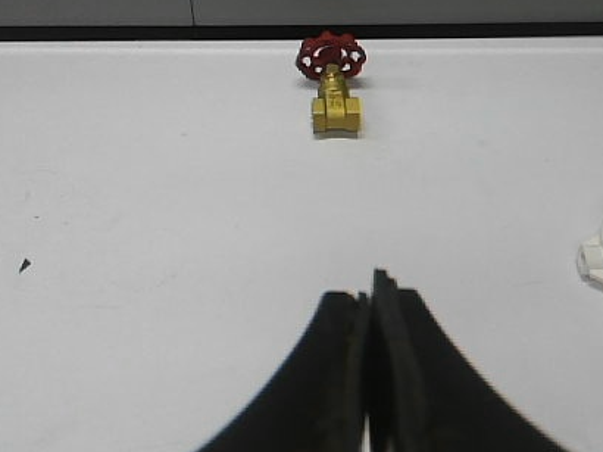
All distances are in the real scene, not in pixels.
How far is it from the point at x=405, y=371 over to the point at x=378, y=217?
37.1 centimetres

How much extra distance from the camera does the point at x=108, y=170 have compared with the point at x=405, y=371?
40.0 centimetres

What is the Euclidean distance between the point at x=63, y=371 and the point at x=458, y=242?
23.3 centimetres

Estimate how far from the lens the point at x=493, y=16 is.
59.0 centimetres

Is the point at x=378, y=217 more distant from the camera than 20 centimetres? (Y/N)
Y

